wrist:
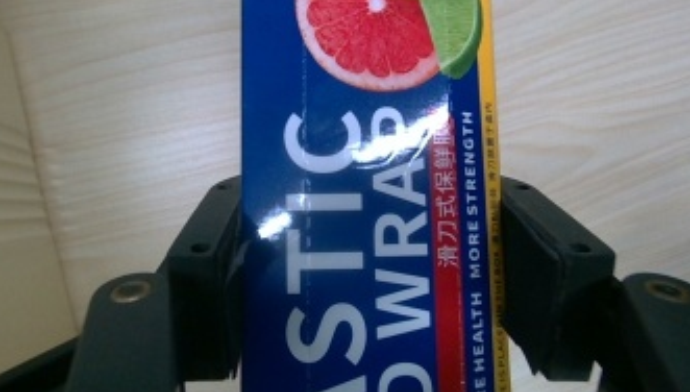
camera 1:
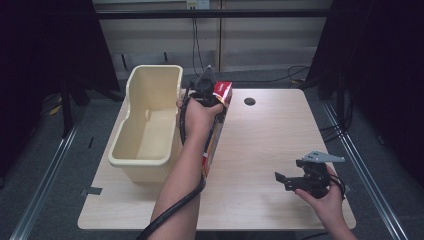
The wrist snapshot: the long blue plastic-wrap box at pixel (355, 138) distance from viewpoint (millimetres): 88
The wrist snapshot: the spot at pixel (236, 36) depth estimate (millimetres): 267
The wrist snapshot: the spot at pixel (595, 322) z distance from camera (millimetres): 75
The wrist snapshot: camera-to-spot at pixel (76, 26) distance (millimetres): 246
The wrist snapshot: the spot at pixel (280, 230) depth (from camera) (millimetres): 86
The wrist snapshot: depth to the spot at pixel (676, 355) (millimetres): 56
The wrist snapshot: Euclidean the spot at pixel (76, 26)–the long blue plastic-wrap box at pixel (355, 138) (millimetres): 237
